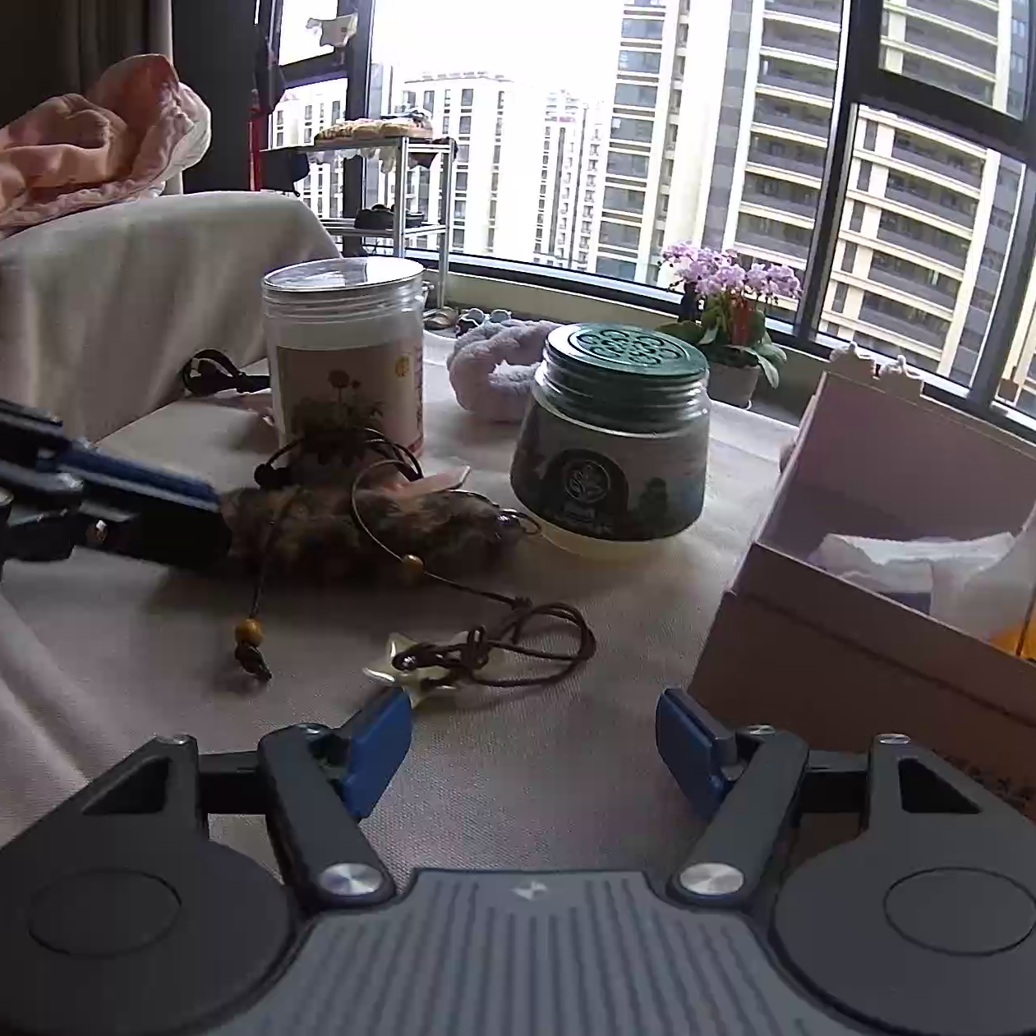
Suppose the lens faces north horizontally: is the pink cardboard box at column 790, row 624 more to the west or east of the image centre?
East.

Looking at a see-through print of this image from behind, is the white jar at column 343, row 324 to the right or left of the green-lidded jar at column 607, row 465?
Right.

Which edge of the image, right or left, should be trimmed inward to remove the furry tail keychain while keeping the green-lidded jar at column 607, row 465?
Left.

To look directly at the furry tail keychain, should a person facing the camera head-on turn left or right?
Right.

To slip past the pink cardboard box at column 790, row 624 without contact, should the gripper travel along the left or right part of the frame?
Left.

